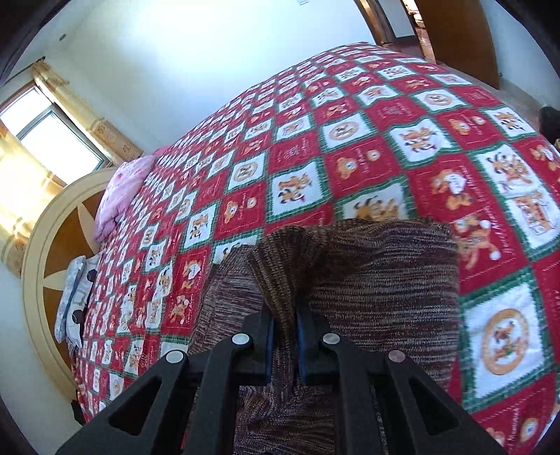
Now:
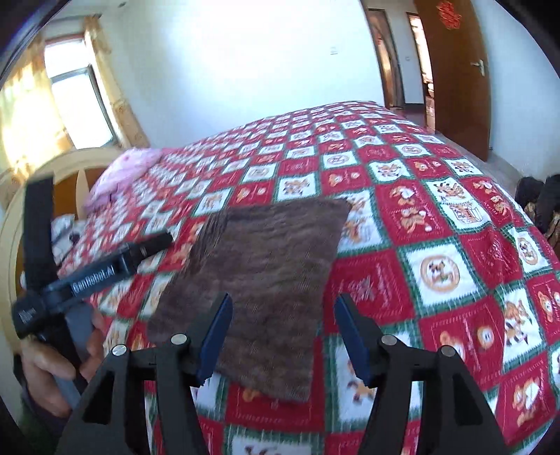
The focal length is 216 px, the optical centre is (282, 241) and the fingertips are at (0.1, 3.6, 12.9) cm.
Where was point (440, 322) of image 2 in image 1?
[489, 417]
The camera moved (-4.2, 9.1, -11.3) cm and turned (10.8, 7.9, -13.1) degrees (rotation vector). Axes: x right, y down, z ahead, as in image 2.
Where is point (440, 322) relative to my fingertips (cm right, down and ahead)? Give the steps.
Same point in image 1: (489, 417)
Lens distortion: too large to triangulate
Depth by eye ≈ 15.6 cm
Right of the camera ≈ 15.3 cm
Down from the camera ≈ 7.9 cm
Offset = (right, down, depth) - fingertips = (15.3, 7.9, 15.6) - (0.1, 3.6, 12.9) = (15.2, 4.3, 2.7) cm
If I closed now, would that point be between the fingertips? no
